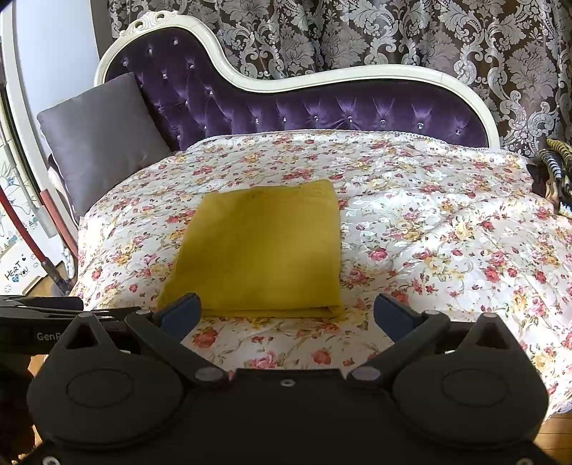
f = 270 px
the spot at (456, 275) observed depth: 26.2 cm
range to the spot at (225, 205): 37.2 cm
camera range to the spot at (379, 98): 56.4 cm
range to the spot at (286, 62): 65.7 cm
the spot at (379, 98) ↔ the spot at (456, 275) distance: 48.3 cm
